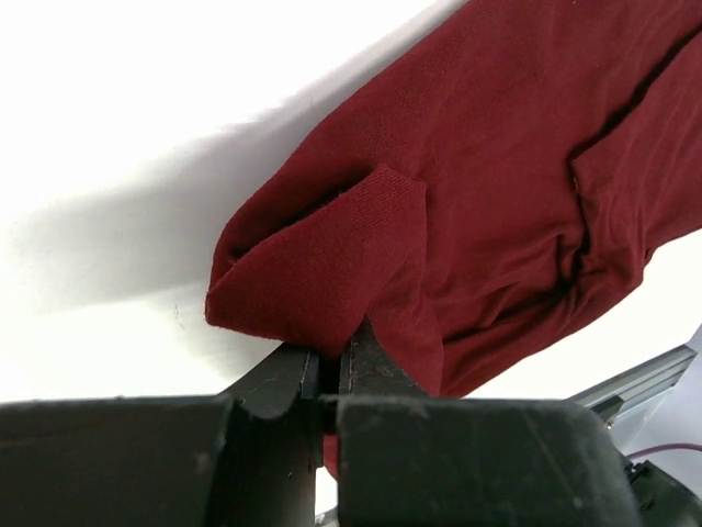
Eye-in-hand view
**Question:** Which is the more faraway one, the point at (x=244, y=208) or the point at (x=640, y=124)?
**Answer:** point at (x=640, y=124)

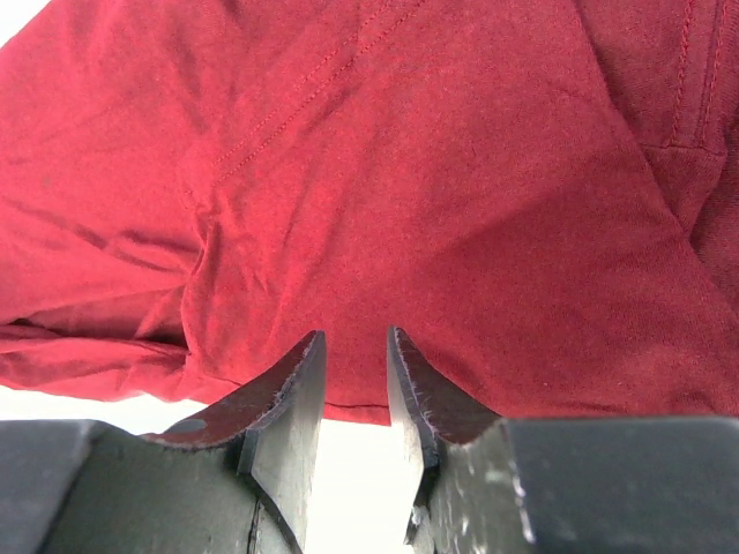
**Question:** Which is the more faraway one, the point at (x=711, y=279) or the point at (x=280, y=302)?
**Answer:** point at (x=280, y=302)

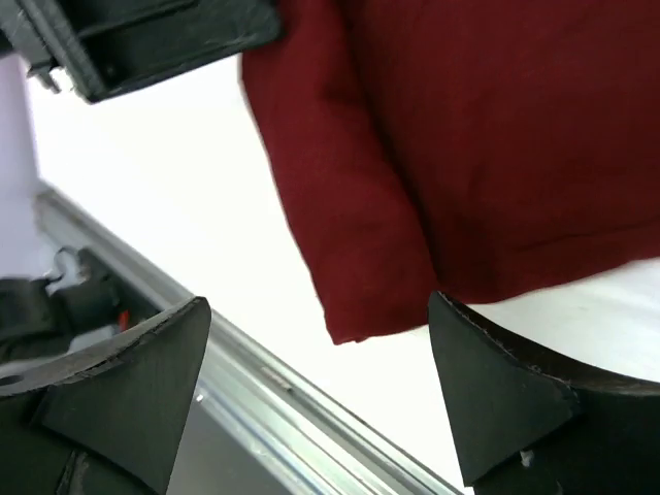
**Question:** Which is the more faraway one, the point at (x=406, y=109) or the point at (x=121, y=161)?
**Answer:** point at (x=121, y=161)

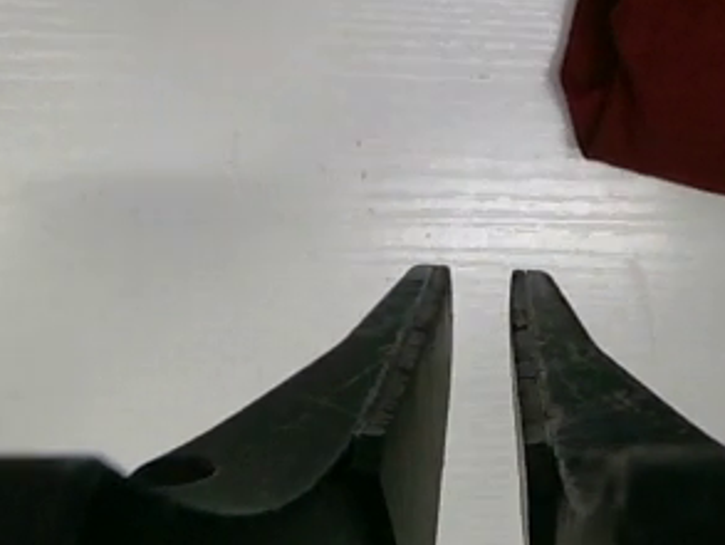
**Question:** Which is the more faraway one, the point at (x=691, y=323) or the point at (x=399, y=479)?
**Answer:** point at (x=691, y=323)

